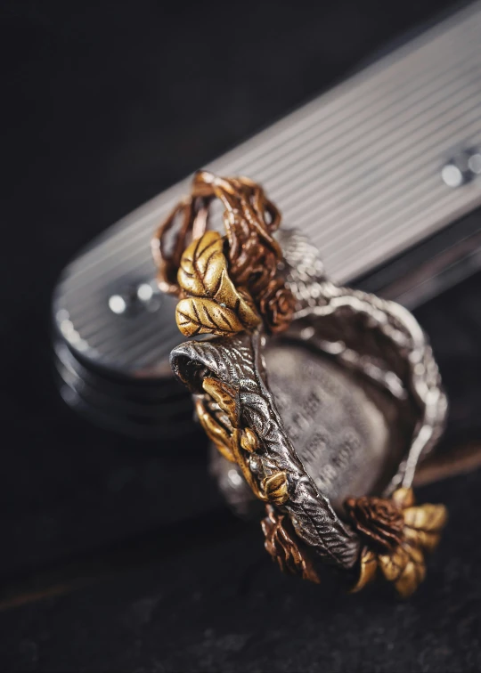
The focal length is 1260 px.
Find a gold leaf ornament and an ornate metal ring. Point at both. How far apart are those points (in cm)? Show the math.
Gold leaf ornament: pixel (408, 548), depth ≈ 10.6 cm
Ornate metal ring: pixel (303, 389), depth ≈ 11.2 cm
Gap across the image ≈ 1.6 cm
Depth gap = 11.2 - 10.6 = 0.6 cm
Total distance = √(gap across the image² + depth gap²) = √(1.6² + 0.6²) = 1.7 cm
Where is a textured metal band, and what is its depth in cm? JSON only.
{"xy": [347, 345], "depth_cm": 11.8}
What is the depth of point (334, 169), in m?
0.13
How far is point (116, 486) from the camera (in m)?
0.12
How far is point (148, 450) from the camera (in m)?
0.13
